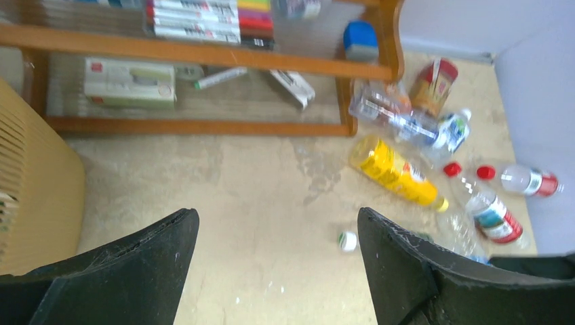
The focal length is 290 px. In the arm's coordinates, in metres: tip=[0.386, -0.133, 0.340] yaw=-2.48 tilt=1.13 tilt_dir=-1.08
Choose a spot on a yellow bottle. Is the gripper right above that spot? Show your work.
Yellow bottle: at (374, 158)
Where the gripper would land: (213, 233)
Offset right in the picture ≈ 0.249 m
Offset up in the picture ≈ 0.124 m
Picture right, in the arm's axes = (cos(yaw), sin(yaw)) = (cos(-2.48), sin(-2.48)) = (-0.789, -0.614)
Picture up, in the arm's axes = (-sin(yaw), cos(yaw)) = (0.614, -0.789)
Move = offset right × picture right + offset up × picture up = 0.249 × (-0.789, -0.614) + 0.124 × (0.614, -0.789) = (-0.120, -0.251) m
Goal = tip + move = (0.386, -0.133) + (-0.120, -0.251) = (0.266, -0.384) m
Distance to move = √((-0.120)² + (-0.251)²) = 0.278 m
Lined up (within 0.02 m)? 0.278 ≥ 0.02, so no
